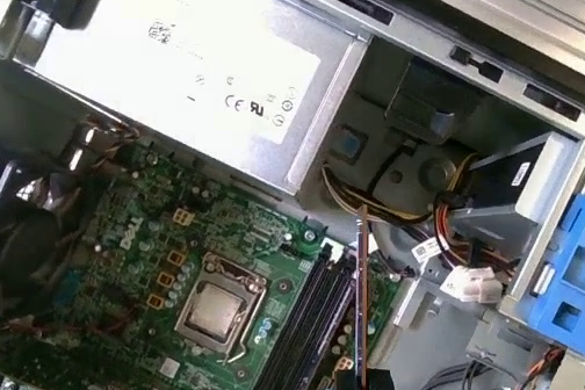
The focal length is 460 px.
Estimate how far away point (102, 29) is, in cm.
20.1
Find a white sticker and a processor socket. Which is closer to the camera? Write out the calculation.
White sticker: pixel (525, 166), depth: about 21.8 cm
Processor socket: pixel (228, 293), depth: about 34.3 cm
Comparison: 21.8 < 34.3
Closer to the camera: white sticker
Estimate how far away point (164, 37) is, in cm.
20.2
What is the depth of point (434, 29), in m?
0.20
